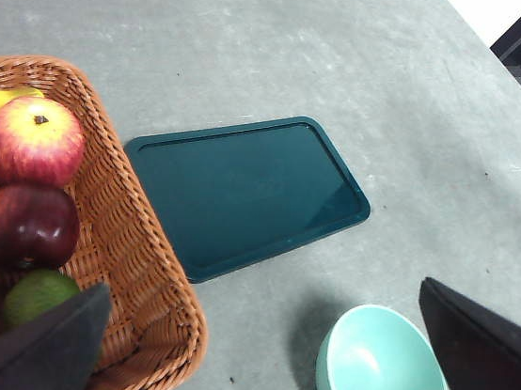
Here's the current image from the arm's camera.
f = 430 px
| end effector centering move for the avocado | left 0.146 meters, then down 0.088 meters |
| forward reach from fingertips to the avocado | 0.128 meters |
